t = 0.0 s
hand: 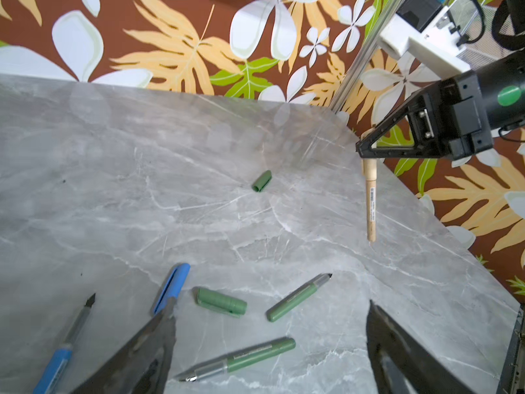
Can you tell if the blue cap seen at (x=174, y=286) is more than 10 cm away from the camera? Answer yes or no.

yes

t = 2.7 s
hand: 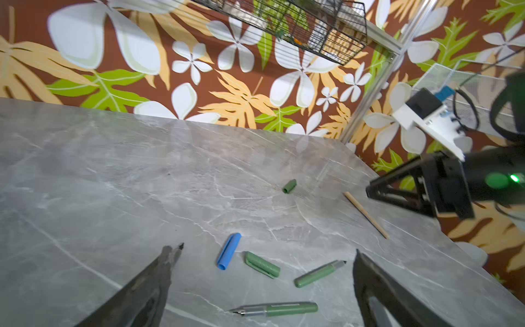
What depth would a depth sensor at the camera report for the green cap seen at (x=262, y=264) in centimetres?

28.1 cm

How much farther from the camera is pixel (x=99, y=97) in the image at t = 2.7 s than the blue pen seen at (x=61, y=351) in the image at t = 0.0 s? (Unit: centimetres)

25.6 cm

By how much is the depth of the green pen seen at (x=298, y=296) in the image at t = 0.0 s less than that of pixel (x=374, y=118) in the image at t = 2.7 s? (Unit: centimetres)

49.8 cm

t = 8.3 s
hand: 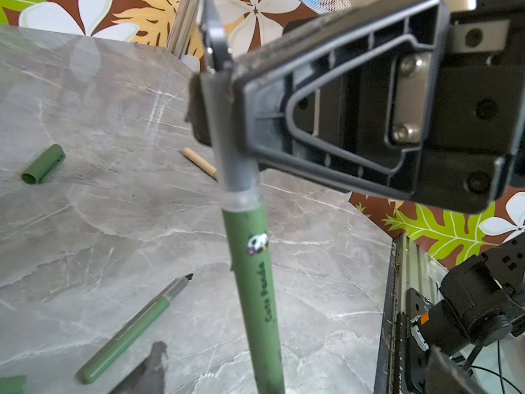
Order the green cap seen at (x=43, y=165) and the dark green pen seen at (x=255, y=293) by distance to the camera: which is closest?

the dark green pen

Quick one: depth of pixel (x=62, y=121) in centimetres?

40.2 cm

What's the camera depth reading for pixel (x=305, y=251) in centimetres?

44.9 cm

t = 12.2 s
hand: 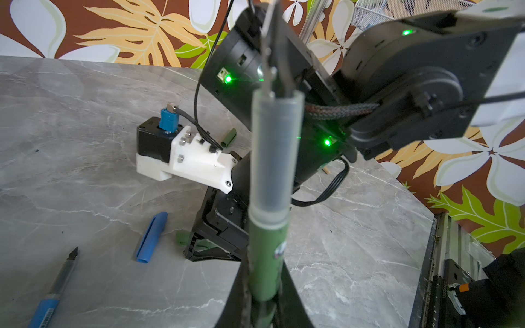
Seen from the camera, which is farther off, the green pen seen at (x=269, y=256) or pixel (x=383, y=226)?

pixel (x=383, y=226)

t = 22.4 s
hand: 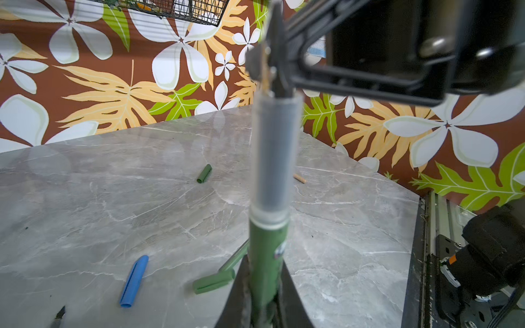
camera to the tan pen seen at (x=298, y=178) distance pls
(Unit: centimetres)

49.2 cm

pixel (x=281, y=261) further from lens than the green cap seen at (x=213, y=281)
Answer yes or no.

no

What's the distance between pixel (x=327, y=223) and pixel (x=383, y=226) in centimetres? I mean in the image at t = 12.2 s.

16.0 cm

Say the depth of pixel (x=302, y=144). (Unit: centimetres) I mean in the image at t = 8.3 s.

7.7 cm

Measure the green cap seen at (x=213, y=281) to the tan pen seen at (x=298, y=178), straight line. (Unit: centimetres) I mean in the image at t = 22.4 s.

30.9 cm

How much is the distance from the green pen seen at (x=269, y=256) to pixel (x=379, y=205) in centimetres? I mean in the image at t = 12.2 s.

50.5 cm

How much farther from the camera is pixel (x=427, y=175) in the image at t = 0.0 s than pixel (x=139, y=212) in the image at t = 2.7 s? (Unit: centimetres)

32.6 cm

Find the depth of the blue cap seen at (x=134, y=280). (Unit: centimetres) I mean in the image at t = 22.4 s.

24.0 cm

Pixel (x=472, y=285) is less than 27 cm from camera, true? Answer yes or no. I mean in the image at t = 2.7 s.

no

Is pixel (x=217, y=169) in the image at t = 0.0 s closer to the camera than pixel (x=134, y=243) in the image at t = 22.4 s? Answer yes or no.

no

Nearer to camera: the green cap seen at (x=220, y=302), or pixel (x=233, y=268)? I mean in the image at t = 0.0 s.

the green cap seen at (x=220, y=302)

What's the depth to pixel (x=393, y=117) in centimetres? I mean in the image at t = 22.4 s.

57.7 cm

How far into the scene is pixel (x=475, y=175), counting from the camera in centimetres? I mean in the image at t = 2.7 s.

20.3 cm

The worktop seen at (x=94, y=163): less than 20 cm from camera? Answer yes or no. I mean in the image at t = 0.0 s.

no

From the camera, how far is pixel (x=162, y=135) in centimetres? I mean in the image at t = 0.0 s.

39.3 cm

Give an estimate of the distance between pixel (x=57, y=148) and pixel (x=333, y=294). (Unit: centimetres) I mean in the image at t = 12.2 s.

43.7 cm

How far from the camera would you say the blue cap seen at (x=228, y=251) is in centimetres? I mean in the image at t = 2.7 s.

27.9 cm

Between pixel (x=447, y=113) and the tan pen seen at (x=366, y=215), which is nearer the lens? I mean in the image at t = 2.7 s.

pixel (x=447, y=113)

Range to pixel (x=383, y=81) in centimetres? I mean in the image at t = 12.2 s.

10.9 cm

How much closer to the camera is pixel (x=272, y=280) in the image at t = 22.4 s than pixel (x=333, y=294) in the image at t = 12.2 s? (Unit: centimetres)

21.1 cm

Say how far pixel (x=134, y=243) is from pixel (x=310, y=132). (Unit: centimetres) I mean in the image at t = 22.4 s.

68.3 cm

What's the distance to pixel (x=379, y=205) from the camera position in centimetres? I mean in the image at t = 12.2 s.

46.0 cm

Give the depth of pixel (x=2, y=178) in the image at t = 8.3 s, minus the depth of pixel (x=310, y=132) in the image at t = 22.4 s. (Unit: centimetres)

-47.4 cm

